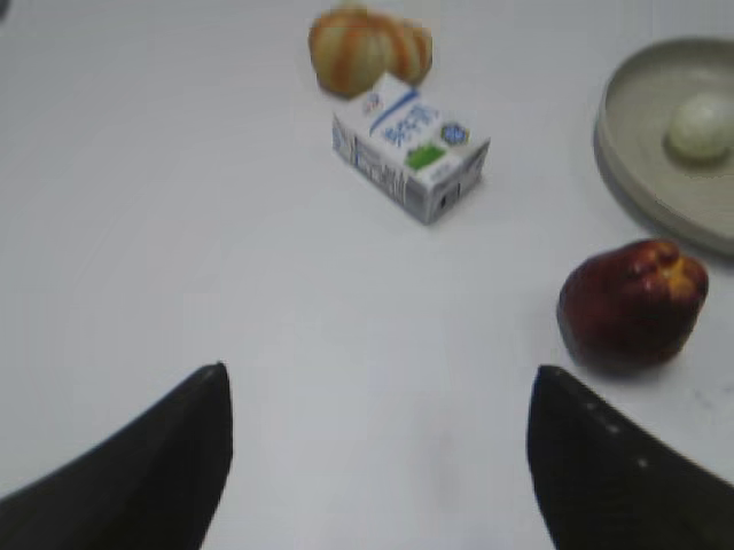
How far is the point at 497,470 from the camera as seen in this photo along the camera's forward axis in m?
0.330

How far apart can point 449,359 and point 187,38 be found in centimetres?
42.9

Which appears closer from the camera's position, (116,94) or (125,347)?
(125,347)

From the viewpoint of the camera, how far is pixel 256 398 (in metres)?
0.361

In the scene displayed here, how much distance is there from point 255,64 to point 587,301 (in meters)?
0.393

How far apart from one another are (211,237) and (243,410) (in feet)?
0.475

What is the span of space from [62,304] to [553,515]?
1.278ft

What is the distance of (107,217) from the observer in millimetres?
448

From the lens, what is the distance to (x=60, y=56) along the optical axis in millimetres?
563

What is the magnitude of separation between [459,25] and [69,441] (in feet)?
1.649

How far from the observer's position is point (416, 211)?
16.16 inches

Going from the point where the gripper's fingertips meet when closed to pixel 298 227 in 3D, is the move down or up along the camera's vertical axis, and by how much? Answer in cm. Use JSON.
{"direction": "up", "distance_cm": 5.7}

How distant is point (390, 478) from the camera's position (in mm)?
330

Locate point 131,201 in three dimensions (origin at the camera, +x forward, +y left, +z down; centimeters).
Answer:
(45.8, 19.3, -4.7)

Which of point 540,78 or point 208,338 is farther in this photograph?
point 540,78

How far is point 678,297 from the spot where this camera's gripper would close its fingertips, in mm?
233

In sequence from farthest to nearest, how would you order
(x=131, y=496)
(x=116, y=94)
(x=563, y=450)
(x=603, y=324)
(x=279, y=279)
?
(x=116, y=94) > (x=279, y=279) > (x=603, y=324) > (x=563, y=450) > (x=131, y=496)

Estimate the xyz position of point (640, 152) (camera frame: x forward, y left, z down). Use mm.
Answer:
(472, -225, -89)

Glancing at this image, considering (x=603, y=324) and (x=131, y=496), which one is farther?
(x=603, y=324)

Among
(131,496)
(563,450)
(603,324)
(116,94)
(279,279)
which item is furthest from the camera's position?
(116,94)

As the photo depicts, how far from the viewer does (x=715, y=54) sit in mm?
490

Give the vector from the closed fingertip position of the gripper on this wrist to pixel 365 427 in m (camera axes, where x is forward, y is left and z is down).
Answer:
(0.231, 0.005, 0.073)

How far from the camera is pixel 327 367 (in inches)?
14.73

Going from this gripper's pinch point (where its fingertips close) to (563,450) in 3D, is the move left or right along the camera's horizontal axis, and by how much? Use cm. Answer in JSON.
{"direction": "right", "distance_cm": 3.2}

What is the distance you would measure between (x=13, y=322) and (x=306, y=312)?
203 millimetres

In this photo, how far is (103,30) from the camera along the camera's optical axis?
1.924 feet

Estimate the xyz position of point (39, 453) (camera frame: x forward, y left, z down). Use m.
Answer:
(0.339, 0.197, 0.116)
